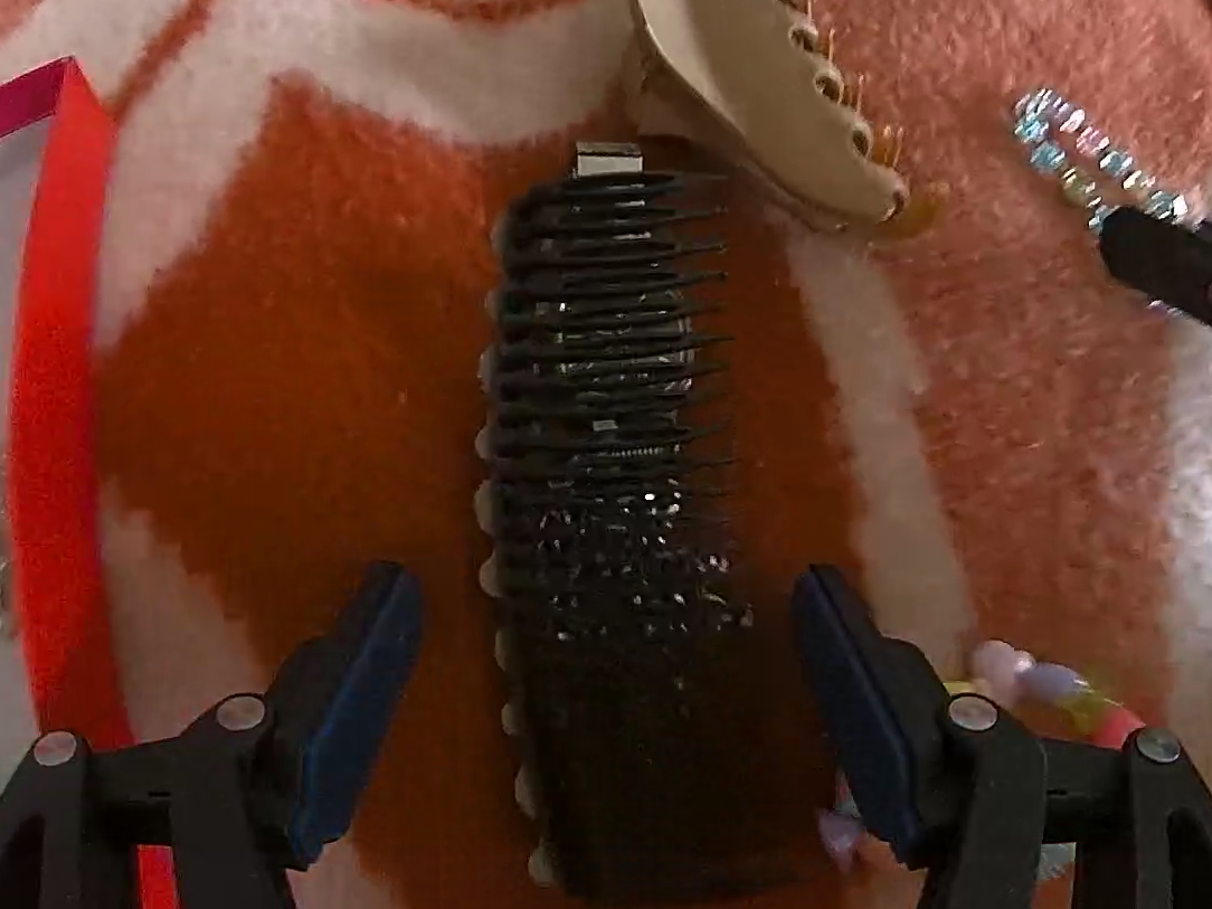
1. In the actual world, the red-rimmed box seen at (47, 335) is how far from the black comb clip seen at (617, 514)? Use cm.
about 11.0 cm
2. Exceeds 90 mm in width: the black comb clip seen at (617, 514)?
no
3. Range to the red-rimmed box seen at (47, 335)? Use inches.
about 3.7 in
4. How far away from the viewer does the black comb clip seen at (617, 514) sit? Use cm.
about 12.0 cm
